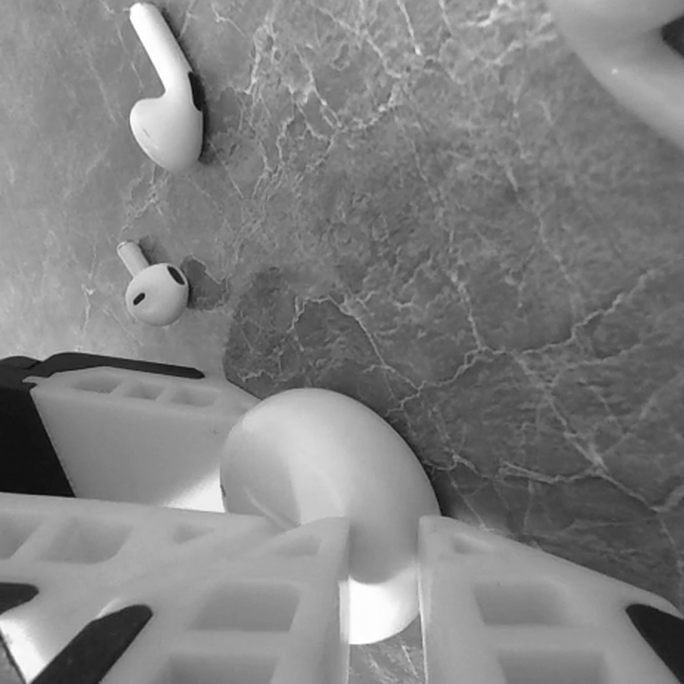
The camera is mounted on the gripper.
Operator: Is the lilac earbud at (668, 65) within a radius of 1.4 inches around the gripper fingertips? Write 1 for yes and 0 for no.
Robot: 0
